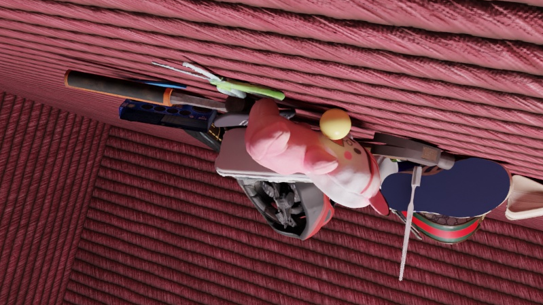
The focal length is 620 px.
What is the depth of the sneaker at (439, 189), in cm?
100.1
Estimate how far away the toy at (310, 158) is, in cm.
84.7
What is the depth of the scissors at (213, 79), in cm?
79.3
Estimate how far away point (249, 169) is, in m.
0.915
